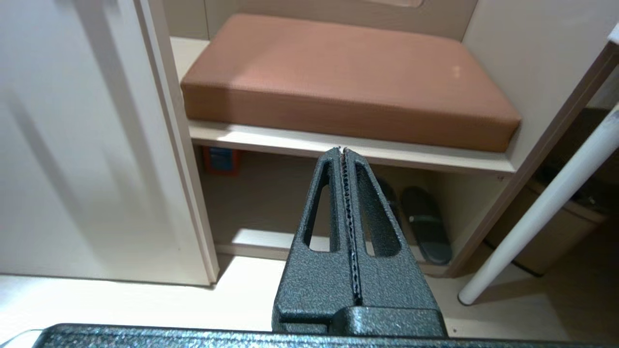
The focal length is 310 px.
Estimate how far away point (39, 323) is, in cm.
72.5
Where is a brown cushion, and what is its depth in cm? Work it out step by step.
Location: (291, 74)
Edge pixels: (194, 63), (505, 97)
Apparent span = √((505 − 194)² + (97 − 63)²) = 313 px
Actual span ≈ 65.7 cm
Distance from the camera = focal length × actual span ÷ apparent span = 310 × 65.7 ÷ 313 = 65.1 cm
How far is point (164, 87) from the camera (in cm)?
44.7
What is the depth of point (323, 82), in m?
0.625
